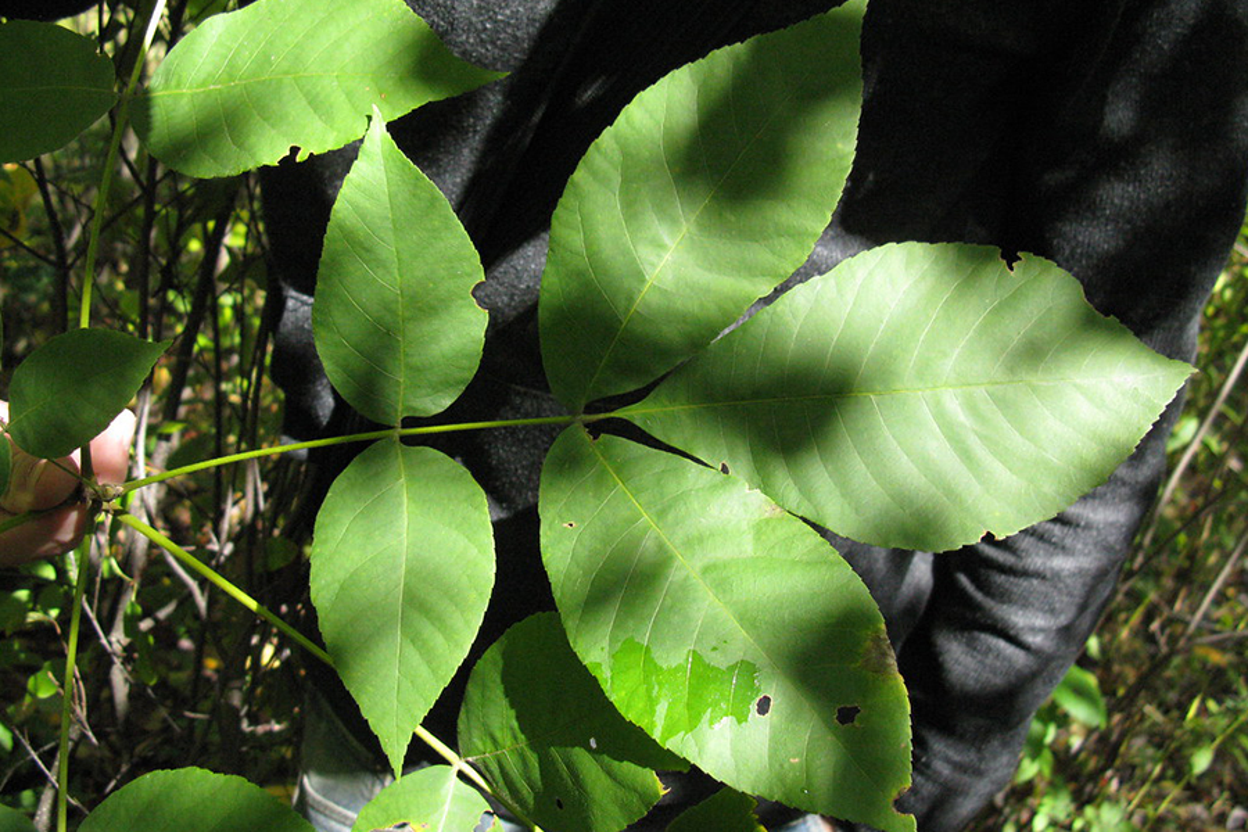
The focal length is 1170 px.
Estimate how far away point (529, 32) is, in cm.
46.7
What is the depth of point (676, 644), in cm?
31.7
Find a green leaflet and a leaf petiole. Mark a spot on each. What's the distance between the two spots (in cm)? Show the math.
Green leaflet: pixel (918, 397), depth ~ 32.9 cm
Leaf petiole: pixel (352, 438), depth ~ 34.1 cm
Difference in the image plane ~ 16.2 cm
Depth difference = 34.1 - 32.9 = 1.2 cm
Straight-line distance = sqrt(difference in the image plane**2 + depth difference**2) = sqrt(16.2**2 + 1.2**2) = 16.2 cm
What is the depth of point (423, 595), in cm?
32.7
